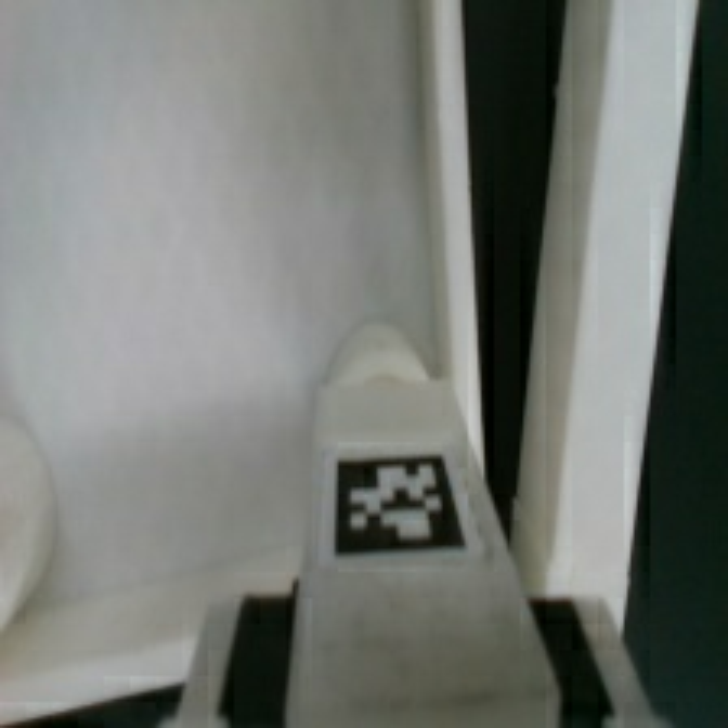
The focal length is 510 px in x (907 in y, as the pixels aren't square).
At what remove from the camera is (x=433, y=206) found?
146mm

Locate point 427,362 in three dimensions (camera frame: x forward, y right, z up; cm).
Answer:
(15.2, 1.7, -0.1)

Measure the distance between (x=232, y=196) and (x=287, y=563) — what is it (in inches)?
2.51

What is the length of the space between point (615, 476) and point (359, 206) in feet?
0.26

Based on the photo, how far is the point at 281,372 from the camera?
15.2 cm

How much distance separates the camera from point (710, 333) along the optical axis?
0.16m

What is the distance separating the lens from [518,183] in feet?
0.49

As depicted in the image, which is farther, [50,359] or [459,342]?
[50,359]

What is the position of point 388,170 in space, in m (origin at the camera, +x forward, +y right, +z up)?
(0.147, 0.005, 0.030)

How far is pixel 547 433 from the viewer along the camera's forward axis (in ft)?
0.46

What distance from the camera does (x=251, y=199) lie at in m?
0.15

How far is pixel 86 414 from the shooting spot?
5.94 inches

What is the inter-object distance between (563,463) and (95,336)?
131 mm

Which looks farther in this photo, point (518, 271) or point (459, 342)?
point (518, 271)

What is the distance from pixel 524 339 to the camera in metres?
0.15

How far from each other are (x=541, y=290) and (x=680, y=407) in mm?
50

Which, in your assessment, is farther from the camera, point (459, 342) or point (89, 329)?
point (89, 329)
